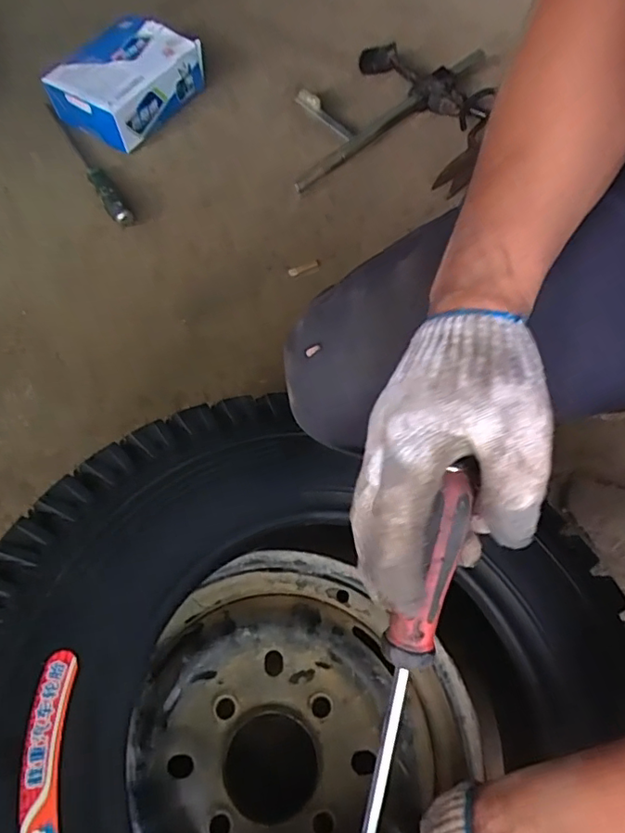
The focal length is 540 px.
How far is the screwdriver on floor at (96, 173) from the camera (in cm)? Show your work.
Edge pixels: (51, 105), (127, 226)
Real span ≈ 21.4 cm
Apparent span = √((127 - 51)² + (226 - 105)²) = 143 px
Depth = focal length · real span / apparent span = 540 · 21.4 / 143 = 80.8 cm
